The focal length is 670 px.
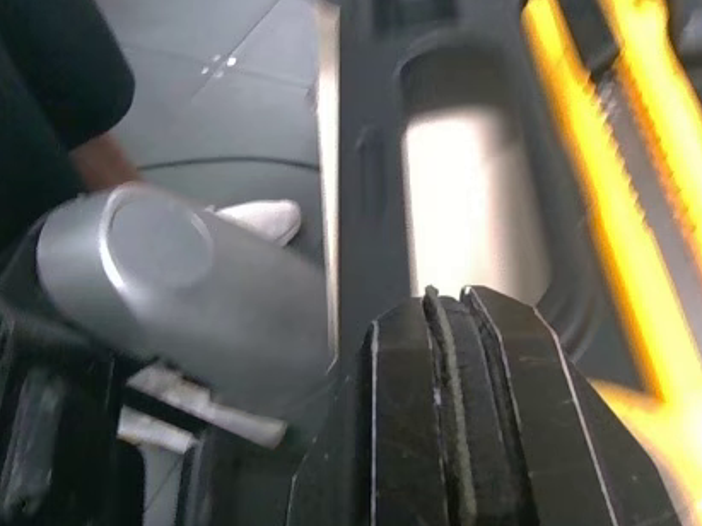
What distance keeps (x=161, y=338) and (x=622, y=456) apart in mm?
304

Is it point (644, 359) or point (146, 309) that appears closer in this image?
point (644, 359)

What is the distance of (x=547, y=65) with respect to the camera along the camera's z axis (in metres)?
0.17

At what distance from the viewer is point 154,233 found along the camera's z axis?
0.34 metres

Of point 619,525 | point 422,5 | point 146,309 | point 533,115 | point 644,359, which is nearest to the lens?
point 619,525

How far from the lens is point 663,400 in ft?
0.39

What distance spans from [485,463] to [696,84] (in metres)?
0.14

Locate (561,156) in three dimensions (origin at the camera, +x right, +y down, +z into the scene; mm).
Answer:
(50, -25, 155)

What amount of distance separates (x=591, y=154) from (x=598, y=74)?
0.03 m

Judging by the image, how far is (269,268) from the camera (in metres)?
0.40

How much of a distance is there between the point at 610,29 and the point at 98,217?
0.812ft

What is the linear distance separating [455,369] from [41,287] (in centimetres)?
30.5

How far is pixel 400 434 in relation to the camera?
62 mm

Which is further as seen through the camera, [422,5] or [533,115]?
[422,5]

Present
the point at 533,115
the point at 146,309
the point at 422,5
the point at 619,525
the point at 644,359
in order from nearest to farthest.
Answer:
the point at 619,525 → the point at 644,359 → the point at 533,115 → the point at 422,5 → the point at 146,309

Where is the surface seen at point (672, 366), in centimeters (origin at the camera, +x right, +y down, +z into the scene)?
(6.0, 2.0, 12.1)

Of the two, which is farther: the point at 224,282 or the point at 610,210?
the point at 224,282

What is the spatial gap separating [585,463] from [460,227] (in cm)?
10.4

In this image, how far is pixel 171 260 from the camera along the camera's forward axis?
344mm

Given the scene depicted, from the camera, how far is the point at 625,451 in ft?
0.20

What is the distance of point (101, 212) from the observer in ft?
1.08

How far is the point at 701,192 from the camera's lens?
0.14m

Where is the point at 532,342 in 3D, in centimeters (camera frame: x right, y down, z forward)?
(2.0, 0.9, 7.2)
